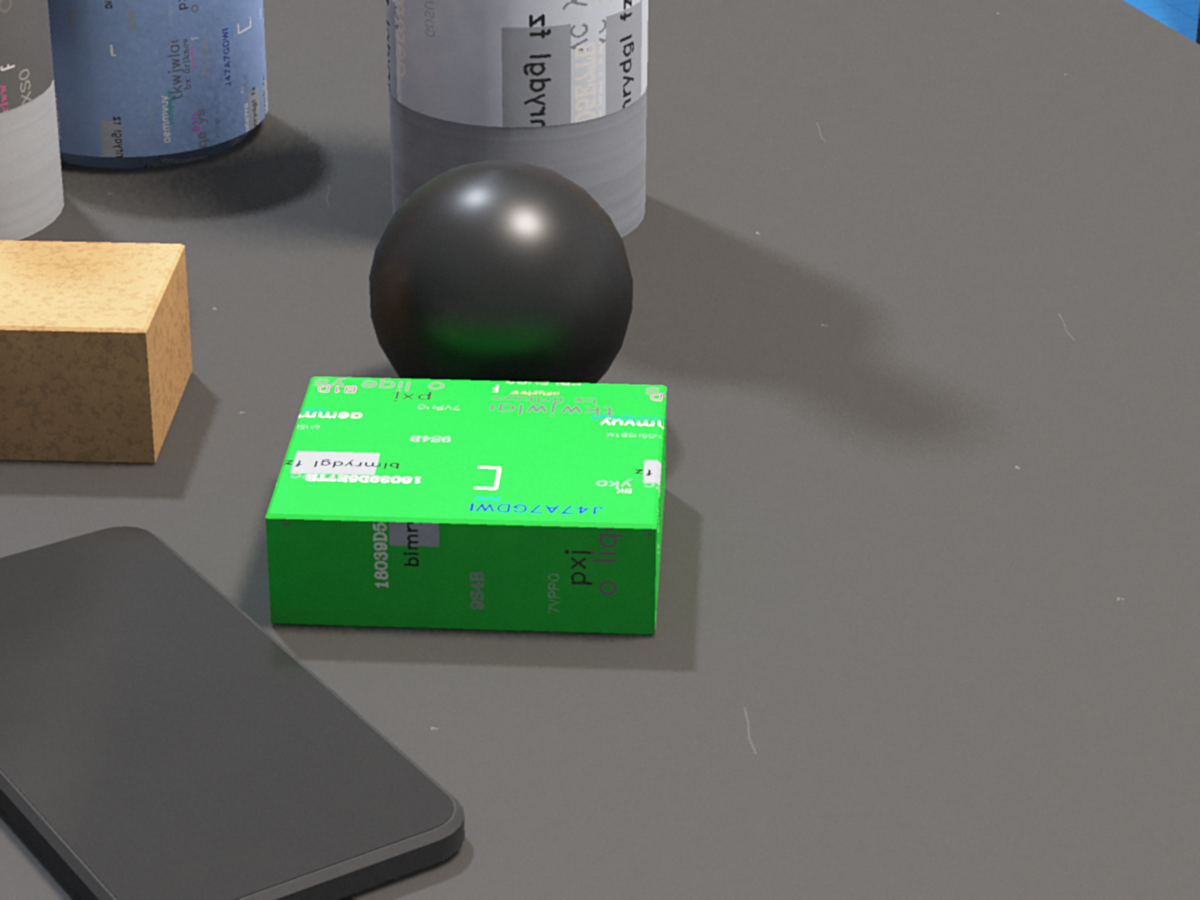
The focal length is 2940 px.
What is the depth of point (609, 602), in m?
0.65
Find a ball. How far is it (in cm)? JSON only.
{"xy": [501, 279], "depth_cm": 71.0}
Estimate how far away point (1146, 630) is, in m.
0.66
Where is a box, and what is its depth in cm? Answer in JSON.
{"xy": [470, 507], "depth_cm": 64.9}
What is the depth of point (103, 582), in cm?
65.9
